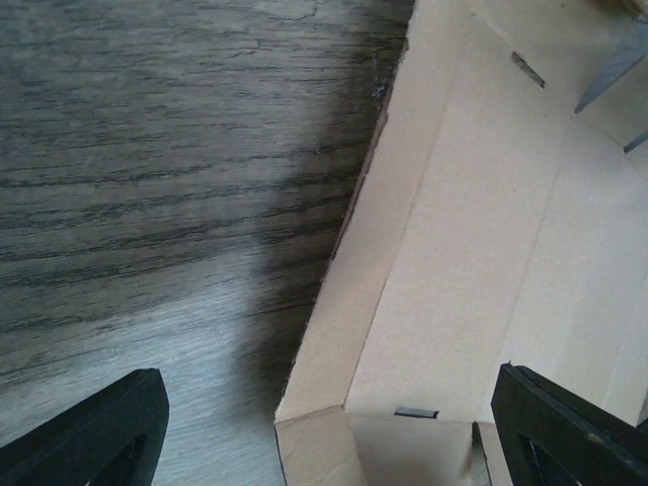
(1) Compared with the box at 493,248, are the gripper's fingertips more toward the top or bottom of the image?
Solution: bottom
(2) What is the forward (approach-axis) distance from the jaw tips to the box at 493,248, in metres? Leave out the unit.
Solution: 0.111
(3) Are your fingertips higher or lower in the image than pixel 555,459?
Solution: higher
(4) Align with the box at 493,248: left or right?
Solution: right
